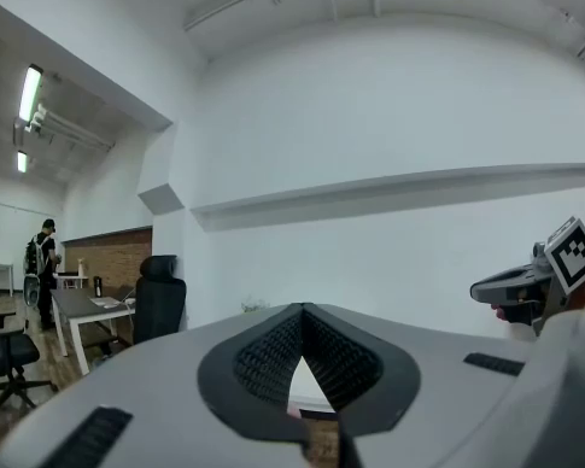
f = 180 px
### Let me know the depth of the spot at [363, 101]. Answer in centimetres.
roughly 81.6 centimetres

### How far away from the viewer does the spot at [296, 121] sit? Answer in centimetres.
roughly 93.7 centimetres

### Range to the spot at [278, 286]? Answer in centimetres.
roughly 107.2 centimetres

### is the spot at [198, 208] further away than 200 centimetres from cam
nope

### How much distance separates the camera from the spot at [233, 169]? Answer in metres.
roughly 1.048 metres

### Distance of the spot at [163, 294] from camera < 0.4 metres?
nope

